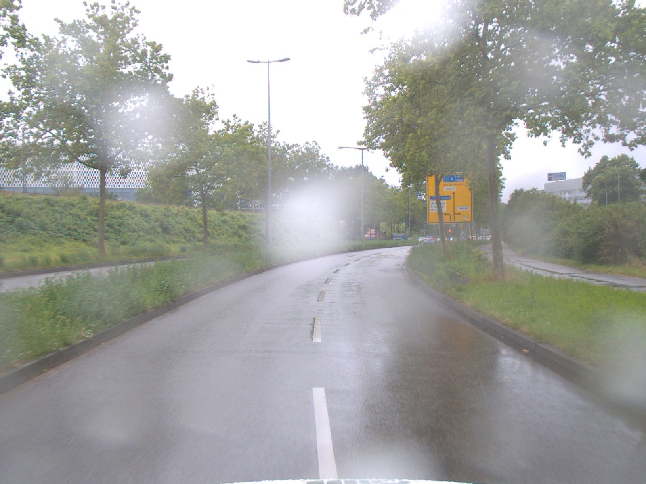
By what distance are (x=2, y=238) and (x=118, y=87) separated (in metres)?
26.2

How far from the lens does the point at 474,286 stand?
54.2ft

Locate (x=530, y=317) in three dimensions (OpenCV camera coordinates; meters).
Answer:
(3.26, 1.13, 10.24)

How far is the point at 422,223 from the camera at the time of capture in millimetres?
41964

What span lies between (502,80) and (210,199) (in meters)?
40.0

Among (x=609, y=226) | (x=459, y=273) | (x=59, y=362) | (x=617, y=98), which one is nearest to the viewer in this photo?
(x=59, y=362)

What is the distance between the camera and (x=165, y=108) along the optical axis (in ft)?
120

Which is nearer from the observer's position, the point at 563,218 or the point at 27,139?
the point at 27,139

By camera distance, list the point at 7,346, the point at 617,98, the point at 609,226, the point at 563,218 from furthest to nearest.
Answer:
the point at 563,218
the point at 609,226
the point at 617,98
the point at 7,346

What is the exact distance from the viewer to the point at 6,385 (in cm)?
629

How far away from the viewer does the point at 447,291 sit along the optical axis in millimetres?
16536

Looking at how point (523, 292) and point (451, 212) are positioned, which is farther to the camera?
point (451, 212)

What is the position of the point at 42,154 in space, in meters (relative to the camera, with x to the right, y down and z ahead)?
(-13.83, -4.11, 32.11)

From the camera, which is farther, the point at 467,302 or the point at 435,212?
the point at 435,212

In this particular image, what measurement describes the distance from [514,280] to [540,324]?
7641mm

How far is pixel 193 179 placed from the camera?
5098 cm

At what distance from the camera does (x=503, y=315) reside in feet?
37.1

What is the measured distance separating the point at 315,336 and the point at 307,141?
7063 centimetres

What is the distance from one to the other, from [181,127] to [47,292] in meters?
25.0

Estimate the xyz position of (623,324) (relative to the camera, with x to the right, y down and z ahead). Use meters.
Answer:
(4.00, 1.05, 8.66)

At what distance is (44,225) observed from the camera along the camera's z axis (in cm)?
5714

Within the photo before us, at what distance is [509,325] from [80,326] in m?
6.49

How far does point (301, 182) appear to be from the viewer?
67.1 m
